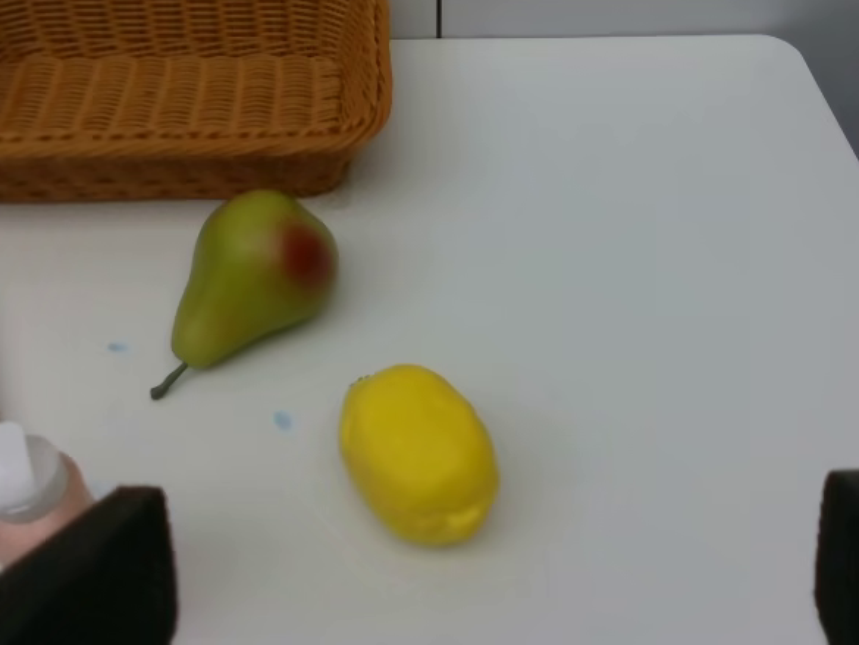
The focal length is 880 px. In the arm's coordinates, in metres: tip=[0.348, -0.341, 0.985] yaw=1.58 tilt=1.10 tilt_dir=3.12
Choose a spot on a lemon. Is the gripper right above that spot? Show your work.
Lemon: pixel (419, 453)
Going straight down, the gripper lands: below the picture
Error right in the picture ~ -0.012 m
Error up in the picture ~ 0.133 m
Picture right, in the arm's axes = (cos(yaw), sin(yaw)) = (cos(1.58), sin(1.58)) = (-0.009, 1.000)
Picture up, in the arm's axes = (-sin(yaw), cos(yaw)) = (-1.000, -0.009)
Move = error right * picture right + error up * picture up = -0.012 * (-0.009, 1.000) + 0.133 * (-1.000, -0.009) = (-0.133, -0.013) m
Goal = tip + move = (0.348, -0.341) + (-0.133, -0.013) = (0.215, -0.354) m
Length of the move = sqrt((-0.133)**2 + (-0.013)**2) = 0.134 m
Lined up (within 0.02 m)? 0.134 >= 0.02, so no
